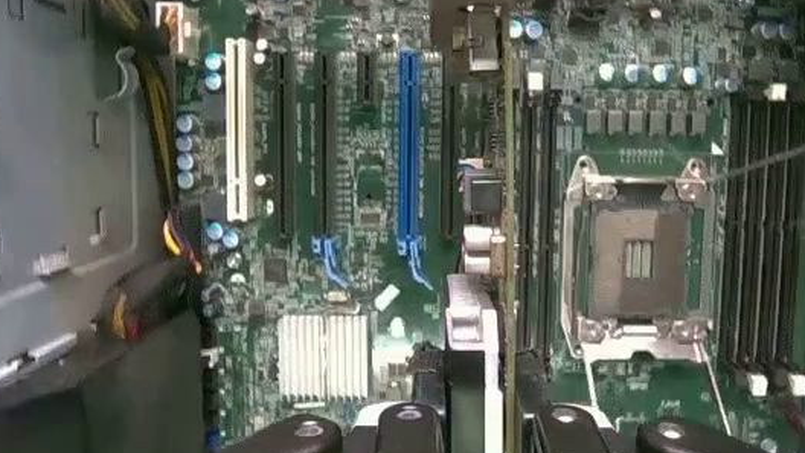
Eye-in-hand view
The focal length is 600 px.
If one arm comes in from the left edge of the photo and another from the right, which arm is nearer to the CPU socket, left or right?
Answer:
Right.
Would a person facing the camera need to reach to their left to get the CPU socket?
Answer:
Yes.
